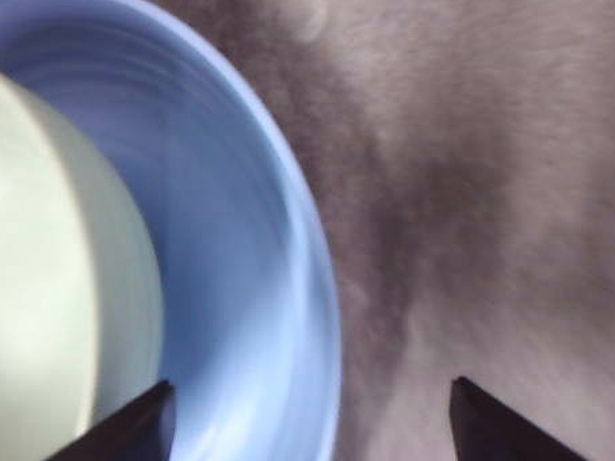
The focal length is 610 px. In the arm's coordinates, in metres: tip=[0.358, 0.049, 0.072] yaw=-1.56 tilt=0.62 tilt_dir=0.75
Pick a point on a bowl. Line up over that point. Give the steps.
Bowl: at (15, 288)
Spot straight below the gripper: (348, 387)
Offset right in the image ≈ -0.121 m
Offset up in the image ≈ 0.022 m
Image right, in the arm's axes = (cos(yaw), sin(yaw)) = (cos(-1.56), sin(-1.56)) = (0.011, -1.000)
Image up, in the arm's axes = (-sin(yaw), cos(yaw)) = (1.000, 0.011)
Move = offset right × image right + offset up × image up = -0.121 × (0.011, -1.000) + 0.022 × (1.000, 0.011) = (0.021, 0.121) m
New position = tip + move = (0.358, 0.049) + (0.021, 0.121) = (0.379, 0.170) m
Length of the move = √(0.021² + 0.121²) = 0.123 m
Lined up before the move (within 0.02 m)? 0.123 ≥ 0.02, so no
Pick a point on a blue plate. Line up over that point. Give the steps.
Blue plate: at (205, 160)
Spot straight below the gripper: (348, 387)
Offset right in the image ≈ -0.050 m
Offset up in the image ≈ 0.060 m
Image right, in the arm's axes = (cos(yaw), sin(yaw)) = (cos(-1.56), sin(-1.56)) = (0.011, -1.000)
Image up, in the arm's axes = (-sin(yaw), cos(yaw)) = (1.000, 0.011)
Move = offset right × image right + offset up × image up = -0.050 × (0.011, -1.000) + 0.060 × (1.000, 0.011) = (0.059, 0.051) m
New position = tip + move = (0.358, 0.049) + (0.059, 0.051) = (0.417, 0.100) m
Length of the move = √(0.059² + 0.051²) = 0.078 m
Lined up before the move (within 0.02 m)? 0.078 ≥ 0.02, so no
